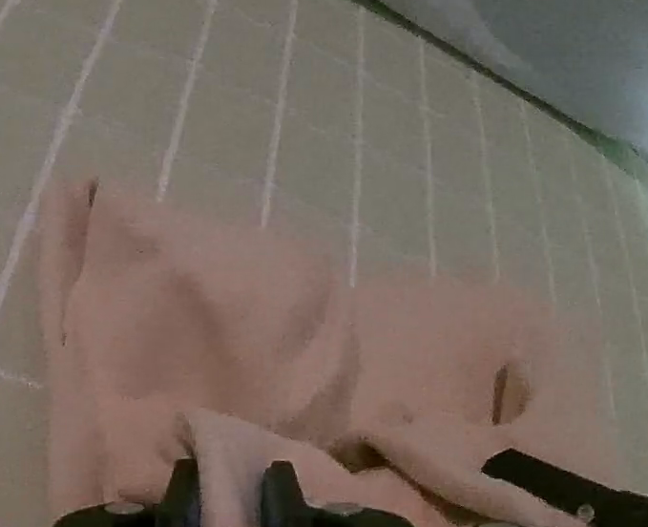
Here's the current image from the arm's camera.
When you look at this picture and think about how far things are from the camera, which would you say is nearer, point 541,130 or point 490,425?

point 490,425

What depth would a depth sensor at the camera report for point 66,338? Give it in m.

0.188 m

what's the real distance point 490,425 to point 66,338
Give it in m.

0.153 m

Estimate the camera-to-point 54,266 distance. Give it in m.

0.198 m

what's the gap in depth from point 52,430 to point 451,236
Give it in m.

0.132 m

